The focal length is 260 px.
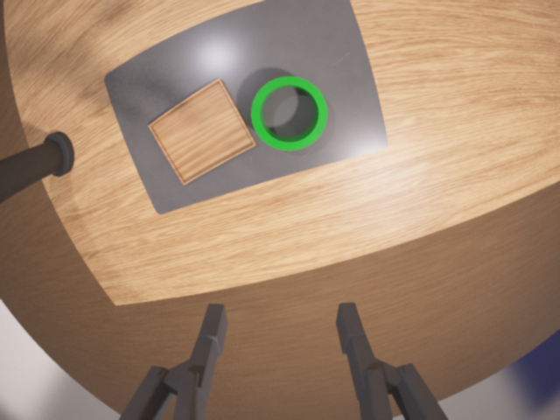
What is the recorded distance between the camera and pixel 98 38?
28.8 cm

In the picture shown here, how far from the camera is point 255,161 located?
388 millimetres

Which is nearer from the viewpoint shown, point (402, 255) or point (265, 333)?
point (402, 255)

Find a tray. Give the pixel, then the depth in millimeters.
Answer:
(202,132), 365 millimeters

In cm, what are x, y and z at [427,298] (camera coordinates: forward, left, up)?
(162.9, -111.4, -67.1)

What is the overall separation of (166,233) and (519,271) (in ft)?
8.982

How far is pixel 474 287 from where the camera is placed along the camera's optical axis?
1.614 meters

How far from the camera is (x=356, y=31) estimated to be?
0.301 metres

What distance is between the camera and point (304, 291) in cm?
156.2

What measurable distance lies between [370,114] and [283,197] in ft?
0.630

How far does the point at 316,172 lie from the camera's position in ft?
1.297

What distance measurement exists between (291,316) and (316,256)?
4.472ft

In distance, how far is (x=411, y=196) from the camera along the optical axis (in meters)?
0.411

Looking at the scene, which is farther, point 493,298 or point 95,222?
point 493,298

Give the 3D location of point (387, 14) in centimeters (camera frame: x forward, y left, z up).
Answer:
(28.6, -16.4, 29.8)

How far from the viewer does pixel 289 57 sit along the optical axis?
322 mm

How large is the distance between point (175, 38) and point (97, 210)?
35.5cm

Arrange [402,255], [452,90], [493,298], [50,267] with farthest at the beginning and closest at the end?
[493,298] → [50,267] → [402,255] → [452,90]
